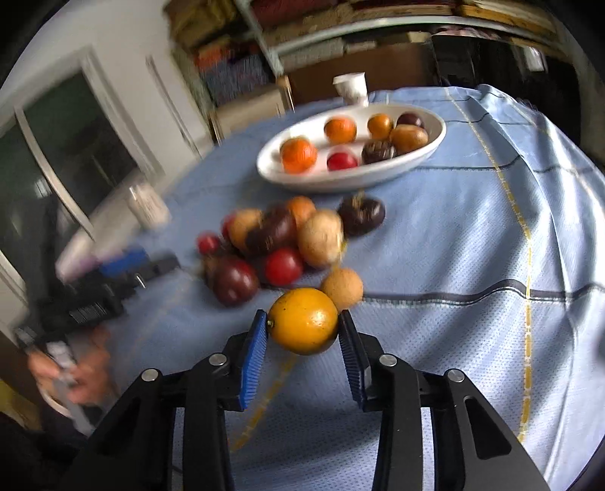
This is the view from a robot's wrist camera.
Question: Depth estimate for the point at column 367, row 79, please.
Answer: 964 mm

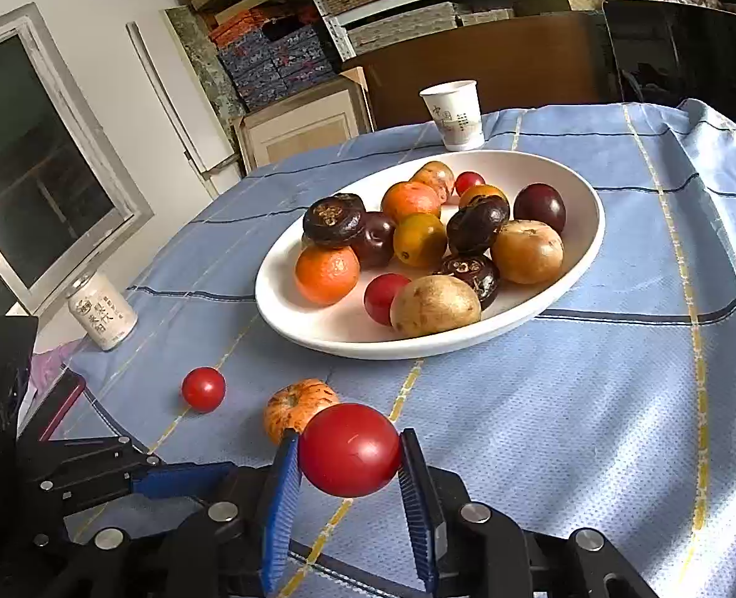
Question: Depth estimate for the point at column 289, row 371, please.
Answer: 246 mm

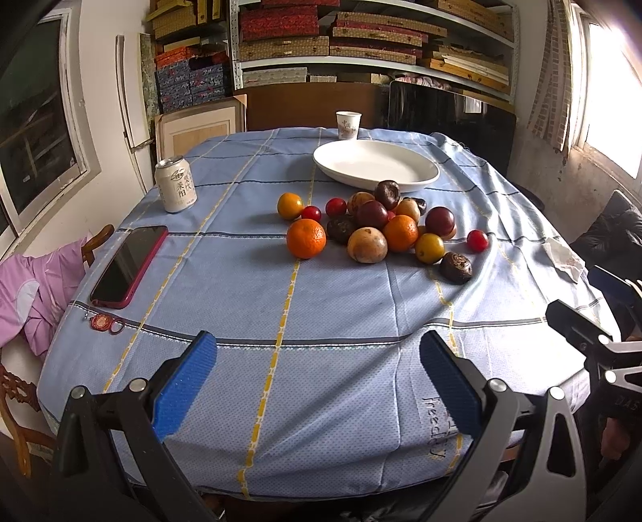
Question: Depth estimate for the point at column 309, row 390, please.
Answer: 162 mm

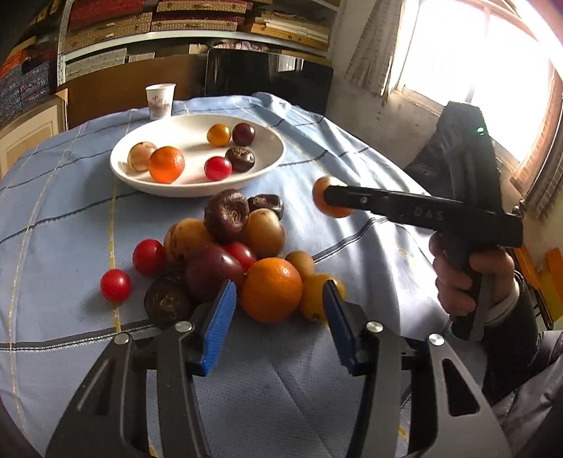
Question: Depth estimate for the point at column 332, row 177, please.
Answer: 200 mm

